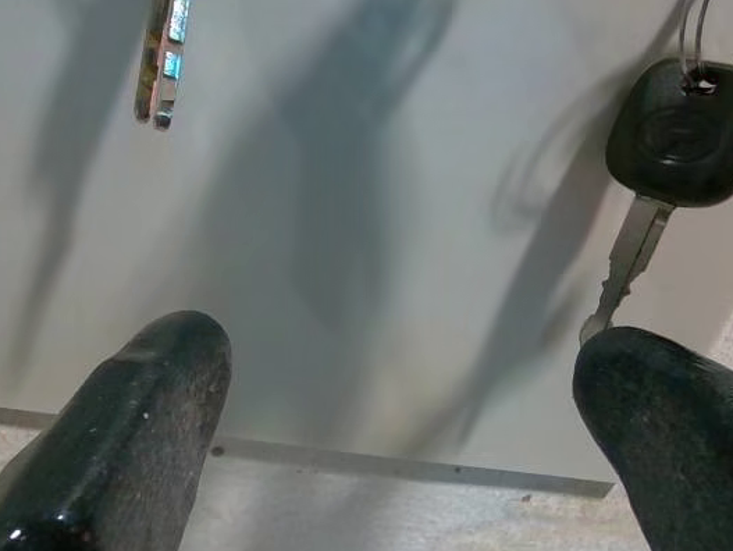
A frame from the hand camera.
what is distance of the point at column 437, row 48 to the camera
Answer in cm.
Depth: 13.8 centimeters.
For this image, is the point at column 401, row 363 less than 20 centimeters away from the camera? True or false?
True.
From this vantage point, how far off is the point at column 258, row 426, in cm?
Depth: 17.4 centimeters.
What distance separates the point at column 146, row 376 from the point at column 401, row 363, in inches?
It's about 4.3 inches.
